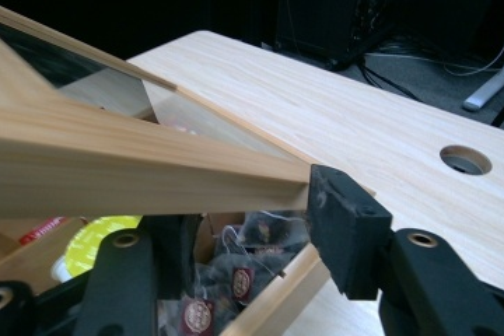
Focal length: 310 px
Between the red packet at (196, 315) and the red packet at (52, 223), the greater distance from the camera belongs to the red packet at (52, 223).
